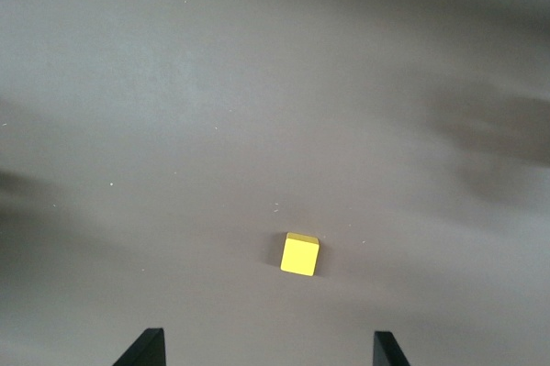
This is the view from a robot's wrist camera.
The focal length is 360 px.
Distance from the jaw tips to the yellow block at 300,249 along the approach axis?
approx. 14 in
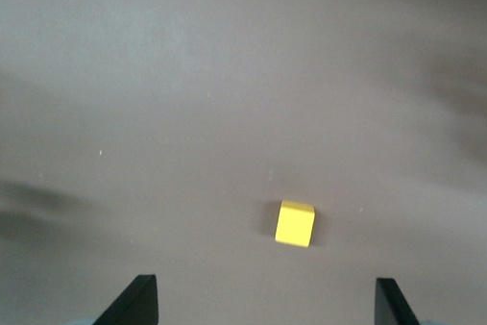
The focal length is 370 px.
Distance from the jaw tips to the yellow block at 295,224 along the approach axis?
approx. 14 in
